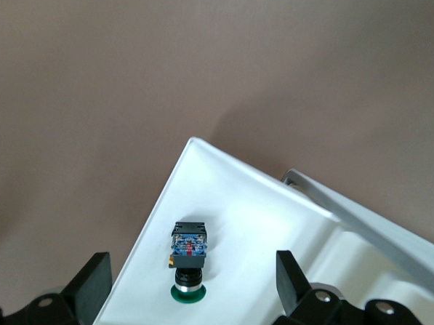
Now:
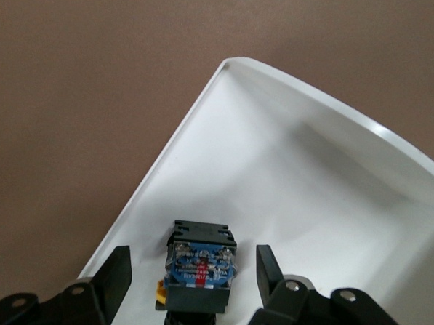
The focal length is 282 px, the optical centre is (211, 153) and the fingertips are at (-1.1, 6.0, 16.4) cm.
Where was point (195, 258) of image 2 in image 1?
[185, 241]
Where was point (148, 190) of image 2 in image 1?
[160, 208]
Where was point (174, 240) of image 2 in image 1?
[173, 233]
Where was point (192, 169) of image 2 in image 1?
[182, 195]
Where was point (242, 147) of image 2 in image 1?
[207, 181]
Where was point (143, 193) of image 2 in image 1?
[158, 210]
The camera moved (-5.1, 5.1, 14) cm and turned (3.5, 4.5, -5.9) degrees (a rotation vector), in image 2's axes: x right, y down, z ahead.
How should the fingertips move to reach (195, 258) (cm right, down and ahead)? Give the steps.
Same point in image 1: (185, 241)
Lens distortion: small
Without the rotation = (185, 241) rotated by (-3.5, -4.5, 5.9) degrees = (152, 257)
Disparity in x = 152 − 195 = -43 px
Pixels from centre = 152 − 211 = -59 px
Depth = (focal length × move right − pixels from centre × move ahead) ÷ disparity = (282 × (-5.1) − (-59) × 14) ÷ (-43) = (-1438.2 − (-826)) ÷ (-43) = -612.2 ÷ (-43) = 14.2 cm
Right of the camera = (x − centre x) × depth ÷ focal length = (195 − 211) × 14.2 ÷ 282 = -0.8 cm
Down from the camera = (y − centre y) × depth ÷ focal length = (258 − 153) × 14.2 ÷ 282 = 5.3 cm
From the fingertips = (right, down, depth) − fingertips = (-0.8, 5.3, 14.2) − (-1.1, 6.0, 16.4) = (0.3, -0.7, -2.2) cm
Is that point where the fingertips would close? yes
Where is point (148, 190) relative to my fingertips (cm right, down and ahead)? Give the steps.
Same point in image 1: (160, 208)
Lens distortion: small
Without the rotation = (160, 208) rotated by (-3.5, -4.5, 5.9) degrees = (129, 220)
Disparity in y = 220 − 190 = 30 px
Pixels from centre = 220 − 153 = 67 px
Depth = (focal length × move down − pixels from centre × move ahead) ÷ disparity = (282 × 5.1 − 67 × 14) ÷ 30 = (1438.2 − 938) ÷ 30 = 500.2 ÷ 30 = 16.7 cm
Right of the camera = (x − centre x) × depth ÷ focal length = (148 − 211) × 16.7 ÷ 282 = -3.7 cm
Down from the camera = (y − centre y) × depth ÷ focal length = (190 − 153) × 16.7 ÷ 282 = 2.2 cm
From the fingertips = (right, down, depth) − fingertips = (-3.7, 2.2, 16.7) − (-1.1, 6.0, 16.4) = (-2.6, -3.8, 0.3) cm
Is that point where the fingertips would close? no
